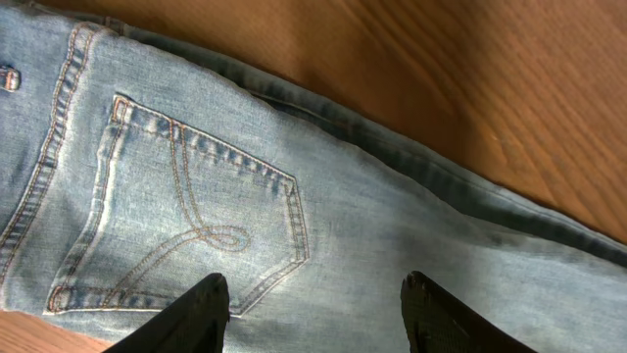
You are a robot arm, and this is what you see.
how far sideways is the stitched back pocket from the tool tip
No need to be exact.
Left: 8 centimeters
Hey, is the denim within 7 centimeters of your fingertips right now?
No
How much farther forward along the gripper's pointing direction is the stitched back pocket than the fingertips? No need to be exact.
Roughly 10 centimeters
